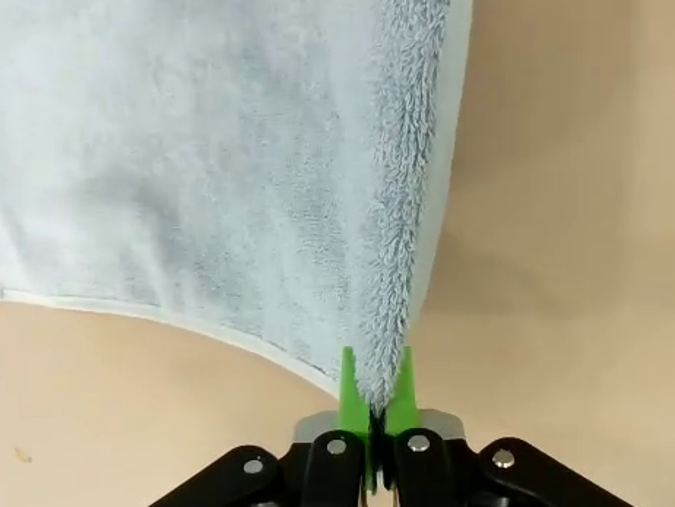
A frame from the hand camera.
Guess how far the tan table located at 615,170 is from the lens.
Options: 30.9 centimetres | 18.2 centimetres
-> 18.2 centimetres
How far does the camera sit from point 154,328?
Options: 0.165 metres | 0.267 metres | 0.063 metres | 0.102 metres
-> 0.267 metres
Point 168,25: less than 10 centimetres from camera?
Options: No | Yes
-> No
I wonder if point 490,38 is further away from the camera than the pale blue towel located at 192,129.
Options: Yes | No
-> No
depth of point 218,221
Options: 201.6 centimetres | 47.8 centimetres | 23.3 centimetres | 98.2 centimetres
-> 23.3 centimetres
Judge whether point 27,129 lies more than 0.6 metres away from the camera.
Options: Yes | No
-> No
